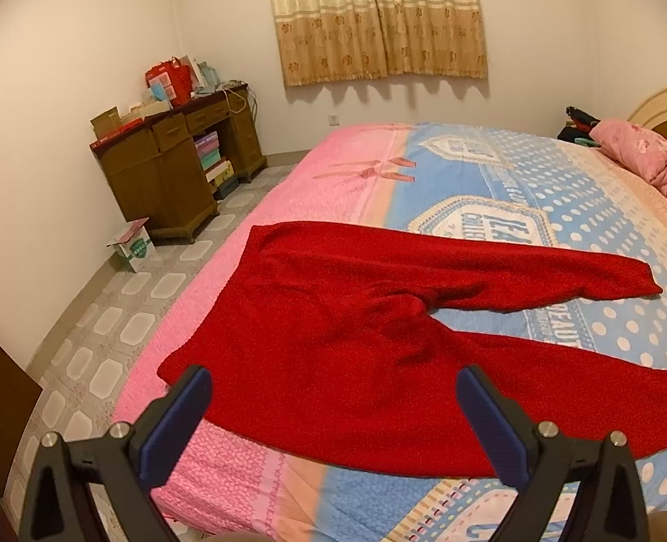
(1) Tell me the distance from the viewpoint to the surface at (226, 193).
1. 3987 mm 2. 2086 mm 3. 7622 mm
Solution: 2
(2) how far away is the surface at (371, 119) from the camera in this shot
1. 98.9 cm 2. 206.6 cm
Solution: 2
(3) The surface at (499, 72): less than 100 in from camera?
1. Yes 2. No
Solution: 1
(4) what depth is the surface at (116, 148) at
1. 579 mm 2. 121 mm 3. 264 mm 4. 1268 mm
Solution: 4
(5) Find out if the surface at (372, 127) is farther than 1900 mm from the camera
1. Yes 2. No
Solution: 2
